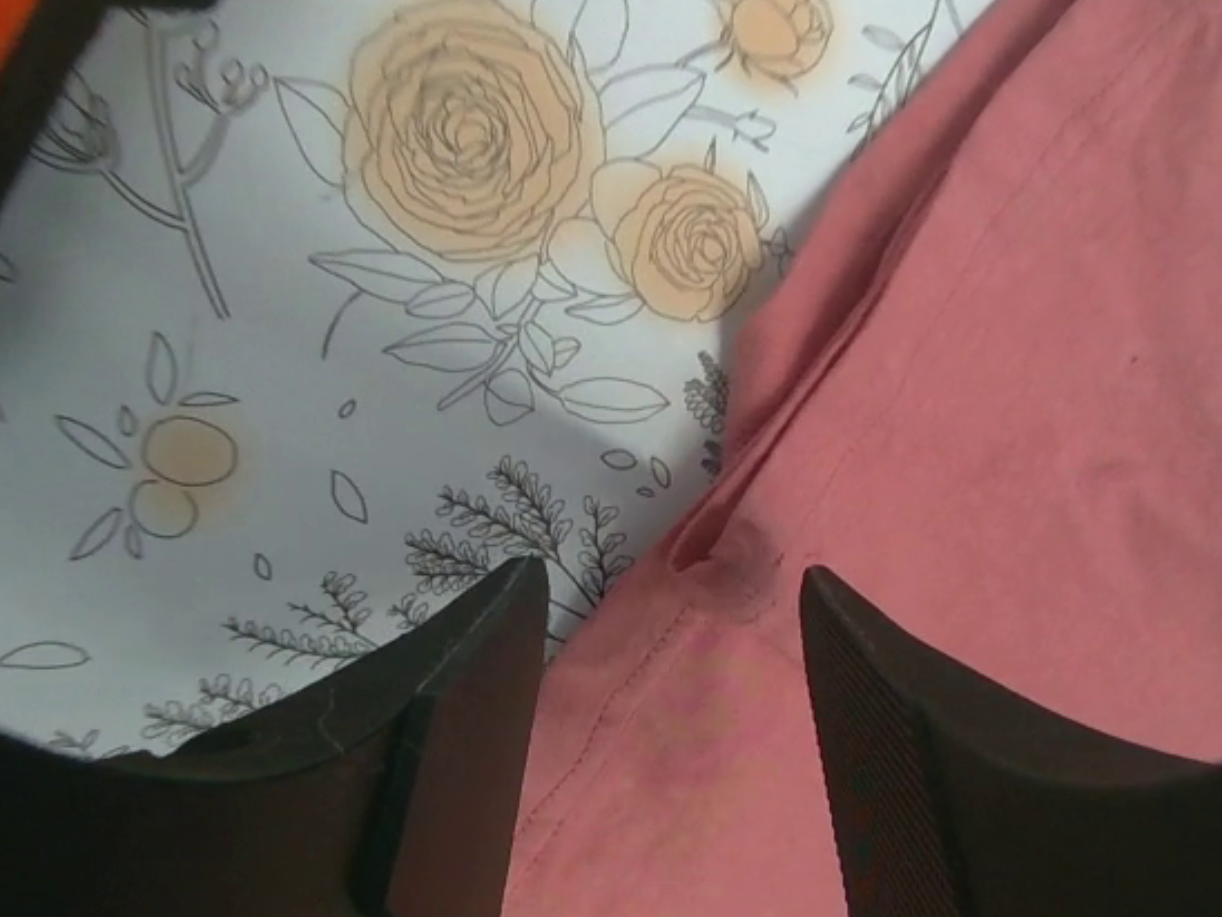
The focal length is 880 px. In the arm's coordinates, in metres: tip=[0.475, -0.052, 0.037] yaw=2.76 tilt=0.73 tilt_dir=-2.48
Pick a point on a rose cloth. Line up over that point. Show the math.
Rose cloth: pixel (1055, 378)
Going straight down, the gripper lands at: (625, 547)
Offset right in the picture ≈ 0.095 m
Offset up in the picture ≈ 0.029 m
Picture right, in the arm's axes = (cos(yaw), sin(yaw)) = (cos(2.76), sin(2.76)) = (-0.928, 0.372)
Picture up, in the arm's axes = (-sin(yaw), cos(yaw)) = (-0.372, -0.928)
Move = offset right × picture right + offset up × picture up = 0.095 × (-0.928, 0.372) + 0.029 × (-0.372, -0.928) = (-0.099, 0.008) m
Target = tip + move = (0.475, -0.052) + (-0.099, 0.008) = (0.376, -0.044) m
Length of the move = √((-0.099)² + 0.008²) = 0.099 m
Lined up before the move (within 0.02 m)? 0.099 ≥ 0.02, so no
